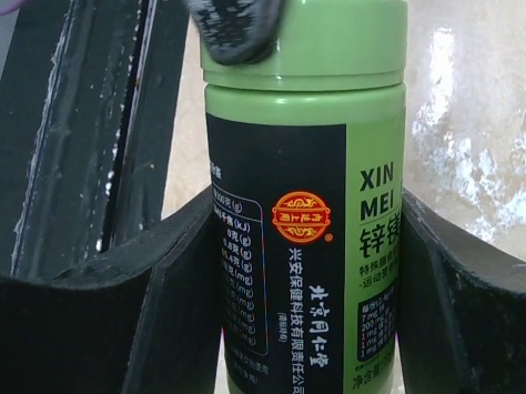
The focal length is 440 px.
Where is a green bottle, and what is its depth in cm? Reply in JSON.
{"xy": [306, 122], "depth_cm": 8.6}
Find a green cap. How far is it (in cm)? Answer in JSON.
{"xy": [341, 42], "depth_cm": 8.3}
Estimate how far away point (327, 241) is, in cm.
9.4
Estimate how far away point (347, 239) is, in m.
0.10
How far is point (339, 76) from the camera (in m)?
0.08
